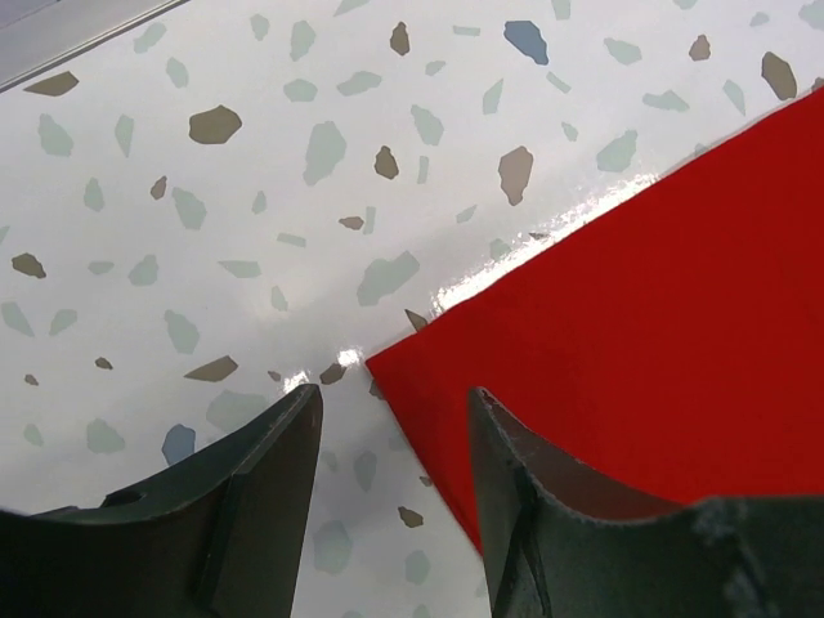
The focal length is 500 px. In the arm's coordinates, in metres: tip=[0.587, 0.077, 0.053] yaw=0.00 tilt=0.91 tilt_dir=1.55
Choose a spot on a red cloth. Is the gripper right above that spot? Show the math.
Red cloth: pixel (657, 344)
Spot straight below the gripper: (394, 387)
Error right in the picture ≈ 0.099 m
Error up in the picture ≈ 0.015 m
Picture right, in the arm's axes = (cos(yaw), sin(yaw)) = (cos(0.00), sin(0.00)) = (1.000, 0.000)
Picture up, in the arm's axes = (-sin(yaw), cos(yaw)) = (0.000, 1.000)
Move = error right × picture right + error up × picture up = 0.099 × (1.000, 0.000) + 0.015 × (0.000, 1.000) = (0.099, 0.015) m
New position = tip + move = (0.587, 0.077) + (0.099, 0.015) = (0.686, 0.092) m
Length of the move = √(0.099² + 0.015²) = 0.100 m
Lined up (within 0.02 m)? 0.100 ≥ 0.02, so no
